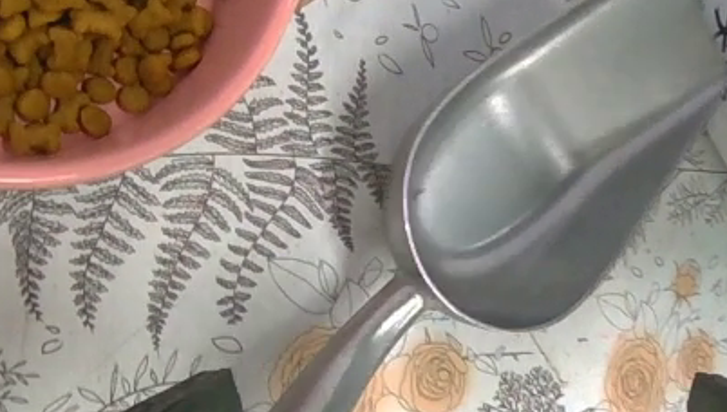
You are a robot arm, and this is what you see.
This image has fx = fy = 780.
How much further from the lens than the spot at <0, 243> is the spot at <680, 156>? roughly 7.2 cm
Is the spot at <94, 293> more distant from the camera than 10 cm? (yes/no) yes
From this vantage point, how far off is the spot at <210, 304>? roughly 22.9 cm
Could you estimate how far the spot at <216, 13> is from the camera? roughly 20.5 cm
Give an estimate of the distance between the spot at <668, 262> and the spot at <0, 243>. roughly 25.8 cm
